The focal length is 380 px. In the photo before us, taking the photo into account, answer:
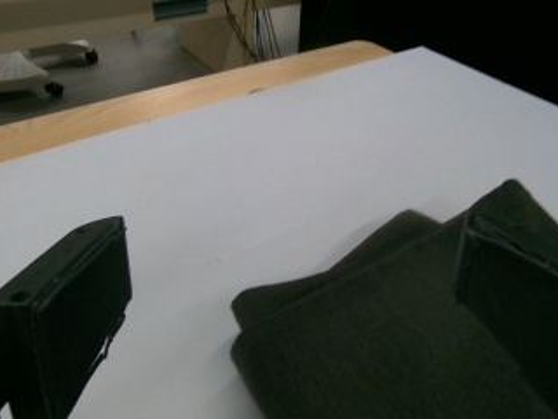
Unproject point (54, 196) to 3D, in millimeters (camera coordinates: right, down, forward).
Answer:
(-163, -10, 264)

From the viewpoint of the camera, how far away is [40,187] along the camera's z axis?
10.56 inches

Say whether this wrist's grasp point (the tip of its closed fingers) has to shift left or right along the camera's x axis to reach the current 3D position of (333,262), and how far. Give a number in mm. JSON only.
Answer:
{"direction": "right", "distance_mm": 33}

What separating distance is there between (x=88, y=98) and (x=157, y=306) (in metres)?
1.583

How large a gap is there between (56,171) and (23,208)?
0.042 m

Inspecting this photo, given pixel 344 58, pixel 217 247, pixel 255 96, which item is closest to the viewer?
pixel 217 247

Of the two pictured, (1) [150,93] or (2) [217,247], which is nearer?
(2) [217,247]

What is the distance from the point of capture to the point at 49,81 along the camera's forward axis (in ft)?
4.833

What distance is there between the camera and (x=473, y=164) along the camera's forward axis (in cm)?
33.7

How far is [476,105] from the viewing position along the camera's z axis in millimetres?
421

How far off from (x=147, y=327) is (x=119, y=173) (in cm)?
13.8

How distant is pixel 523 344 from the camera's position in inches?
3.05

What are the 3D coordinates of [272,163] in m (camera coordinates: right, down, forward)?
(-0.006, -0.038, 0.315)

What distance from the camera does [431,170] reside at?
1.071 feet

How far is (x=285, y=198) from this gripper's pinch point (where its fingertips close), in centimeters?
17.2

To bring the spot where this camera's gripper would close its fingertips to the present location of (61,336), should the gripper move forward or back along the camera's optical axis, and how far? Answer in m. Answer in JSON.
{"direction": "back", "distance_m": 0.049}

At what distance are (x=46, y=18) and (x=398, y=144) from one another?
4.015 ft

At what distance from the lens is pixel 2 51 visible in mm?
1076

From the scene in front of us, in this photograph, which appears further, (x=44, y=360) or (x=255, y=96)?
(x=255, y=96)

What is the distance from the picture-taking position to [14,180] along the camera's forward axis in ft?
0.891

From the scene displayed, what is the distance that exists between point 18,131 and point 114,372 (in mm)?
285

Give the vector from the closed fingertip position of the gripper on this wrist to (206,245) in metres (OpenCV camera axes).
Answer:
(-0.049, 0.016, 0.131)

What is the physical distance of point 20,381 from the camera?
0.197 feet

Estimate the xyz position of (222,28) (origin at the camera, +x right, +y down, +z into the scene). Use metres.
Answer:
(-0.247, -0.778, 1.614)

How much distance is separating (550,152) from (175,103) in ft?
1.218

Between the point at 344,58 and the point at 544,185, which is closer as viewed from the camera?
the point at 544,185

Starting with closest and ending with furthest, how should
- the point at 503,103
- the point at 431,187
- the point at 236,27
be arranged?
the point at 431,187 → the point at 503,103 → the point at 236,27
